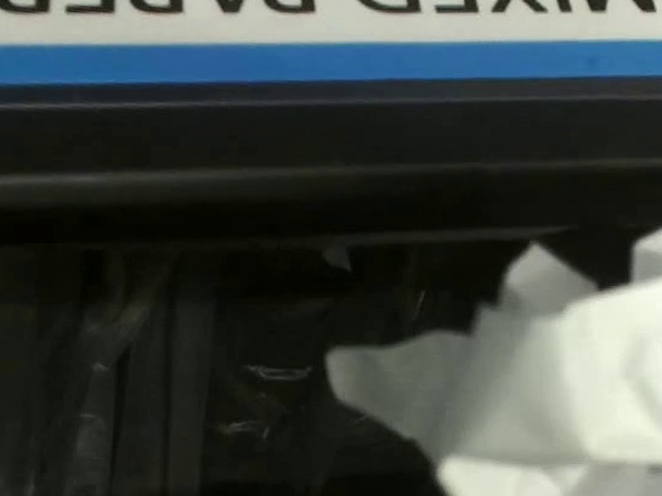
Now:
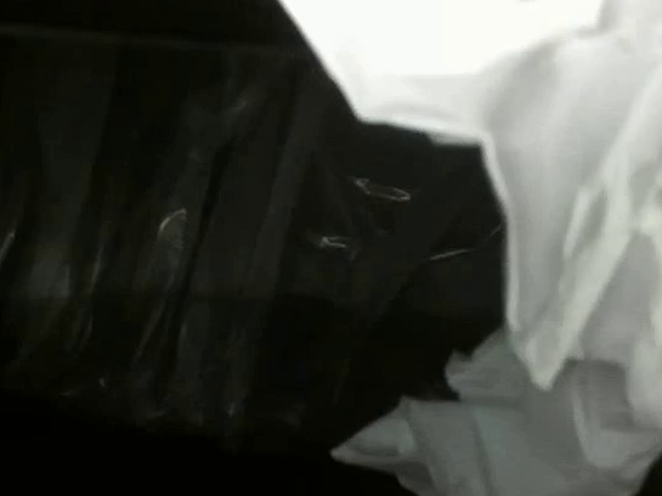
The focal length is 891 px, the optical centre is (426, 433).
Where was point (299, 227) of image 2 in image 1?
[209, 419]
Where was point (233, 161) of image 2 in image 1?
[132, 368]
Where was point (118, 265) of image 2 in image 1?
[47, 486]
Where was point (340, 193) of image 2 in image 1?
[242, 382]
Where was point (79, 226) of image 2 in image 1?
[14, 452]
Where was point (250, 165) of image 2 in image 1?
[150, 370]
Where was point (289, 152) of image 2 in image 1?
[185, 353]
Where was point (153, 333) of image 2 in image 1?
out of view
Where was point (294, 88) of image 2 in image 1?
[176, 295]
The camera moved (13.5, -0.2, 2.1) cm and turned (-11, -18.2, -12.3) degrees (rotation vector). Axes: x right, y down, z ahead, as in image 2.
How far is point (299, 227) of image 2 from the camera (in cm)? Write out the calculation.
Same point in image 1: (209, 419)
Lens distortion: small
Without the rotation = (209, 419) rotated by (11, 18.2, 12.3) degrees = (520, 232)
Disparity in x = 520 - 299 = 221 px
Pixels from centre = 520 - 426 = 94 px
Depth = (focal length · move right - pixels from centre · move ahead) / disparity = (891 · 13.5 - 94 · 2.1) / 221 = (12028.5 - 197.4) / 221 = 11831.1 / 221 = 53.5 cm
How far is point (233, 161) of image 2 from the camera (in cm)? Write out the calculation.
Same point in image 1: (132, 368)
Lens distortion: small
Without the rotation = (132, 368) rotated by (11, 18.2, 12.3) degrees = (457, 168)
Disparity in x = 457 - 233 = 224 px
Pixels from centre = 457 - 426 = 31 px
Depth = (focal length · move right - pixels from centre · move ahead) / disparity = (891 · 13.5 - 31 · 2.1) / 224 = (12028.5 - 65.1) / 224 = 11963.4 / 224 = 53.4 cm
